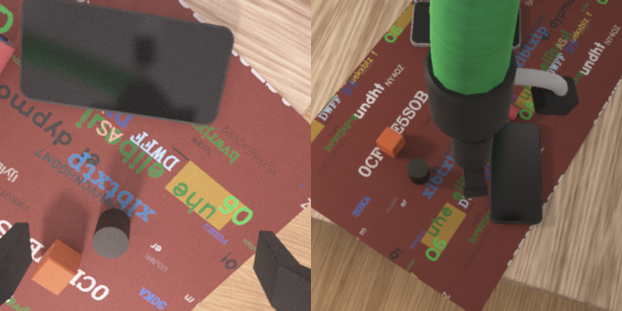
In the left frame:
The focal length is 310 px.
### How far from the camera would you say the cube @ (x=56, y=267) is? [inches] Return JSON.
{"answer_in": 9.2}

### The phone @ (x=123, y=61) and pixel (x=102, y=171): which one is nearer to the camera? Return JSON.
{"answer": "phone @ (x=123, y=61)"}

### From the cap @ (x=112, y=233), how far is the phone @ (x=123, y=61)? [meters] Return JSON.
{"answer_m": 0.123}

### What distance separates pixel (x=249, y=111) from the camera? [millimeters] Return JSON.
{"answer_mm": 228}

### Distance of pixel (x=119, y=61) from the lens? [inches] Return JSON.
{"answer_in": 8.1}

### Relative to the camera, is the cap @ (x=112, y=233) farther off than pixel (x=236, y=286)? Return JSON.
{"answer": false}

